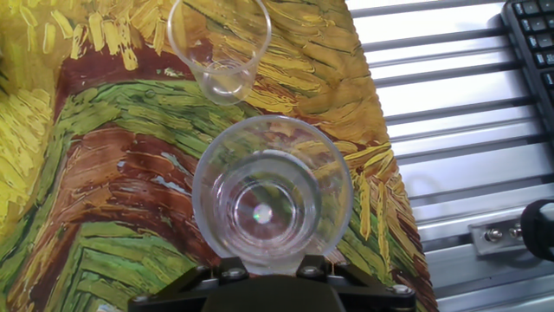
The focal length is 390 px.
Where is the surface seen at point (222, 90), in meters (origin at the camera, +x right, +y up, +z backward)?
(-0.051, 0.055, -0.348)

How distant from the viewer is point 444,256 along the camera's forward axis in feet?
1.148

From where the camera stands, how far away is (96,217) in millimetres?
334

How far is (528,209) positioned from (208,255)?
0.276 metres

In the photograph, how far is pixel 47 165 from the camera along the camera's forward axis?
1.122ft

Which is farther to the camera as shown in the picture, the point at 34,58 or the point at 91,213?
the point at 34,58

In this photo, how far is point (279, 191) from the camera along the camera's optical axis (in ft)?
1.087

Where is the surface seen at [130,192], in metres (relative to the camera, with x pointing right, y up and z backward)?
(-0.130, -0.035, -0.341)

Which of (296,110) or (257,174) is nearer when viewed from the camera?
(257,174)

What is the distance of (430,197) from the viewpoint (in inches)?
14.32

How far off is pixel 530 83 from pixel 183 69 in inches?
13.67

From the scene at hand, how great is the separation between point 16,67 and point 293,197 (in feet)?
0.923

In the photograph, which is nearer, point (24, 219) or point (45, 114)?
point (24, 219)

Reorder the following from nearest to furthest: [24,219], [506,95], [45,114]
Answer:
[24,219] < [45,114] < [506,95]

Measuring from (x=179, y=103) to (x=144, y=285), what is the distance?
0.162 metres

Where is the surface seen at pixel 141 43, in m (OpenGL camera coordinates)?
(-0.133, 0.105, -0.378)

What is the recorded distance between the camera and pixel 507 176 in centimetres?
37.5

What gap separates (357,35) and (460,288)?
0.257 metres

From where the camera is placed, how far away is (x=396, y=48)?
401 millimetres

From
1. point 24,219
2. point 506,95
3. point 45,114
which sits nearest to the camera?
point 24,219

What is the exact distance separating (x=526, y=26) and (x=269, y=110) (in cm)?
27.7

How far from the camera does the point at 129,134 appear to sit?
0.353 metres

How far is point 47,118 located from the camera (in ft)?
1.156
